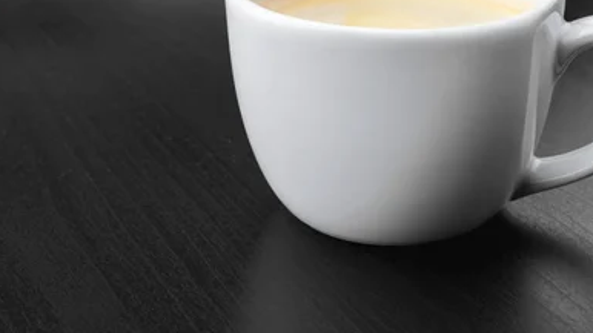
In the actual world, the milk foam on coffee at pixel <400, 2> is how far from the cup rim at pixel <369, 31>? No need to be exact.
60 mm

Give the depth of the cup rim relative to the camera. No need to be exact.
458 mm

